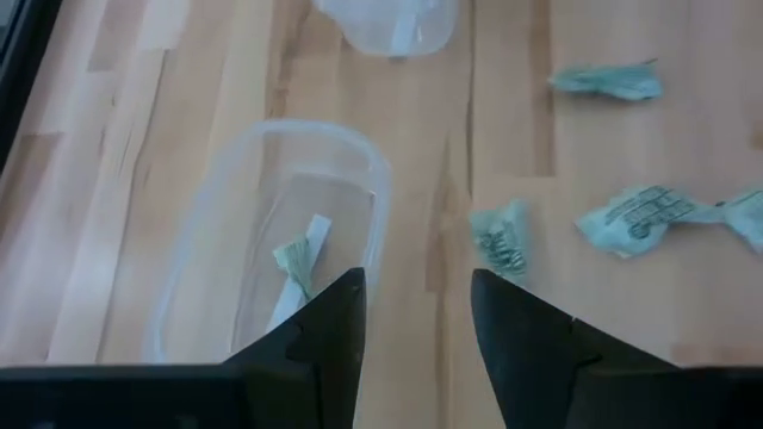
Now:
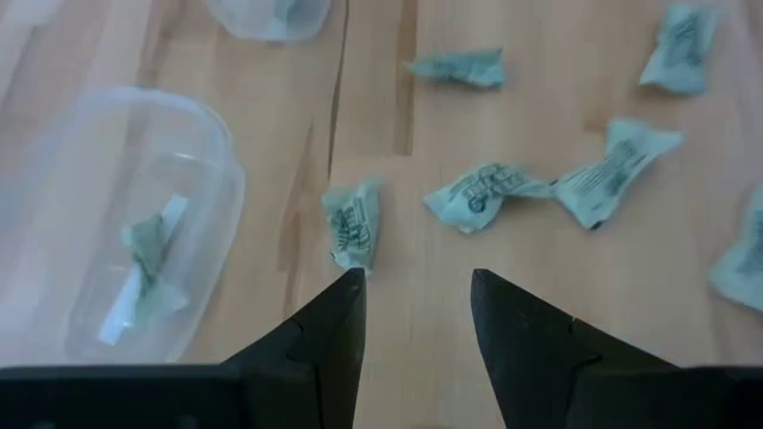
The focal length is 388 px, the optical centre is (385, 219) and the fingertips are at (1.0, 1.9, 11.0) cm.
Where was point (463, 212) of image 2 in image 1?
[622, 238]
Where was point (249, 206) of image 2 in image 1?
[393, 227]
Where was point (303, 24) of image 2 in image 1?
[430, 39]
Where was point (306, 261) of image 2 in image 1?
[454, 284]
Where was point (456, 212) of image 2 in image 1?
[613, 237]
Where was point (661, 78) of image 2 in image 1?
out of view
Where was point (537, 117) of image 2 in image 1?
[696, 133]
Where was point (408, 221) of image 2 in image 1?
[557, 244]
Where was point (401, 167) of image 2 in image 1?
[546, 188]
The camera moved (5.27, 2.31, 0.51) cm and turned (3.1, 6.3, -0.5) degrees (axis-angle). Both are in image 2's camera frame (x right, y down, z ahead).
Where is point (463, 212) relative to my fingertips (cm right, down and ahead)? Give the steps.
Same point in image 1: (622, 238)
Lens distortion: small
Corrected for the turn = (622, 238) rotated by (-3.1, -6.3, 0.5) degrees = (567, 259)
Shift in x = 567 - 463 = 104 px
Pixels from centre = 567 - 385 = 182 px
Depth = (focal length · move right - pixels from centre · move ahead) / shift = (388 · 5.27 - 182 · 0.51) / 104 = (2044.76 - 92.82) / 104 = 1951.94 / 104 = 18.8 cm
Right of the camera = (x - centre x) · depth / focal length = (463 - 385) · 18.8 / 388 = 3.8 cm
Down from the camera = (y - centre y) · depth / focal length = (212 - 219) · 18.8 / 388 = -0.3 cm
From the fingertips = (right, down, depth) - fingertips = (3.8, -0.3, 18.8) - (1.0, 1.9, 11.0) = (2.8, -2.2, 7.8) cm
Would the fingertips close on that exact spot? no
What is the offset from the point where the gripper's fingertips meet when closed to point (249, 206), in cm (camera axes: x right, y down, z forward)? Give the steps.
Same point in image 1: (393, 227)
Lens distortion: small
Corrected for the turn = (393, 227) rotated by (-3.1, -6.3, 0.5) degrees = (350, 248)
Shift in x = 350 - 249 = 101 px
Pixels from centre = 350 - 385 = -35 px
Depth = (focal length · move right - pixels from centre · move ahead) / shift = (388 · 5.27 - (-35) · 0.51) / 101 = (2044.76 - (-17.85)) / 101 = 2062.61 / 101 = 20.4 cm
Right of the camera = (x - centre x) · depth / focal length = (249 - 385) · 20.4 / 388 = -7.2 cm
Down from the camera = (y - centre y) · depth / focal length = (206 - 219) · 20.4 / 388 = -0.7 cm
From the fingertips = (right, down, depth) - fingertips = (-7.2, -0.7, 20.4) - (1.0, 1.9, 11.0) = (-8.2, -2.6, 9.4) cm
Would the fingertips close on that exact spot? no
